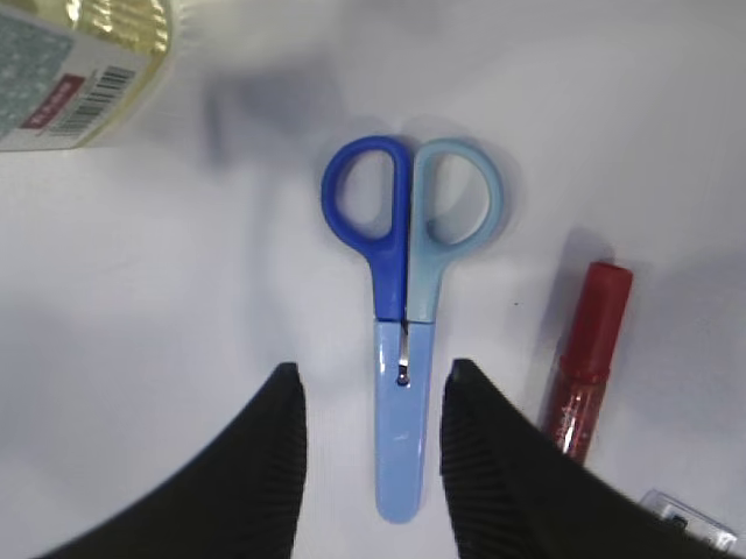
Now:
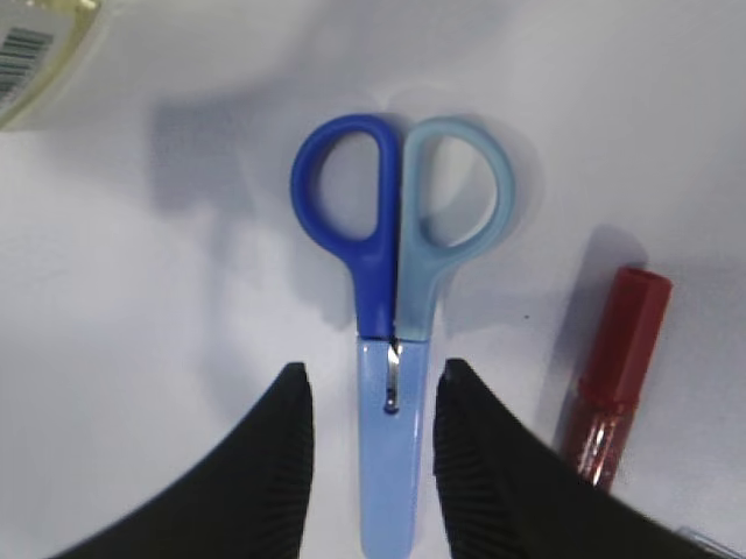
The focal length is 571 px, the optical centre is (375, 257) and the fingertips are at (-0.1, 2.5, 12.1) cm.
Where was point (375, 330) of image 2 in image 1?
[389, 314]
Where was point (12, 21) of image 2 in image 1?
[108, 61]
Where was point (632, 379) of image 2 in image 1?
[603, 354]
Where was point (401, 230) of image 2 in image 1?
[411, 230]
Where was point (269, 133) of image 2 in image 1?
[303, 151]
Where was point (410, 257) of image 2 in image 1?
[419, 253]
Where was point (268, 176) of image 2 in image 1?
[301, 186]
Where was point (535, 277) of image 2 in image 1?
[523, 270]
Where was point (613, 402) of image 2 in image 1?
[588, 374]
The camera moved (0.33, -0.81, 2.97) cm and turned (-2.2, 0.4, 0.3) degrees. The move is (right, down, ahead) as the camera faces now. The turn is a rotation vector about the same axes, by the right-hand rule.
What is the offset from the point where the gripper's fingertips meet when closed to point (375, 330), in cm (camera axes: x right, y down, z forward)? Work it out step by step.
Match in image 1: (389, 314)
Lens distortion: small
With the camera's turn undone = (389, 314) rotated by (2.2, -0.4, -0.3) degrees = (385, 292)
Parallax in y = 292 - 330 = -38 px
Pixels from centre = 292 - 257 = 35 px
Depth = (focal length * move down - pixels from centre * move ahead) / parallax = (571 * (-0.81) - 35 * 2.97) / (-38) = (-462.51 - 103.95) / (-38) = -566.46 / (-38) = 14.9 cm
Right of the camera = (x - centre x) * depth / focal length = (375 - 375) * 14.9 / 571 = 0.0 cm
Down from the camera = (y - centre y) * depth / focal length = (330 - 257) * 14.9 / 571 = 1.9 cm
From the fingertips = (right, down, depth) - fingertips = (0.0, 1.9, 14.9) - (-0.1, 2.5, 12.1) = (0.1, -0.6, 2.8) cm
If I closed now, would that point be between the fingertips? no
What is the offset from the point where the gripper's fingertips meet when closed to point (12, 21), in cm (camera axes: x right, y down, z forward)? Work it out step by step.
Match in image 1: (108, 61)
Lens distortion: small
With the camera's turn undone = (108, 61) rotated by (2.2, -0.4, -0.3) degrees = (98, 37)
Parallax in x = 98 - 12 = 86 px
Pixels from centre = 98 - 375 = -277 px
Depth = (focal length * move right - pixels from centre * move ahead) / parallax = (571 * 0.33 - (-277) * 2.97) / 86 = (188.43 - (-822.69)) / 86 = 1011.12 / 86 = 11.8 cm
Right of the camera = (x - centre x) * depth / focal length = (12 - 375) * 11.8 / 571 = -7.5 cm
Down from the camera = (y - centre y) * depth / focal length = (21 - 257) * 11.8 / 571 = -4.9 cm
From the fingertips = (right, down, depth) - fingertips = (-7.5, -4.9, 11.8) - (-0.1, 2.5, 12.1) = (-7.4, -7.4, -0.3) cm
If I closed now, would that point be between the fingertips? no
